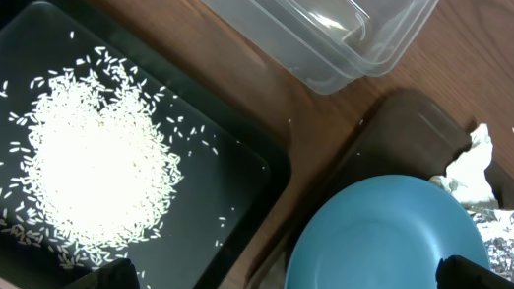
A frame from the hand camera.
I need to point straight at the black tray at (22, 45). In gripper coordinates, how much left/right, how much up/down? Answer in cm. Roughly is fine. Left: 21 cm and up: 4 cm
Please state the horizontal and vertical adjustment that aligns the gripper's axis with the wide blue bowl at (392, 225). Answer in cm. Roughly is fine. Right: 11 cm and down: 13 cm
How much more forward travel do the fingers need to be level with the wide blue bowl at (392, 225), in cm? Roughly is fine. Approximately 19 cm
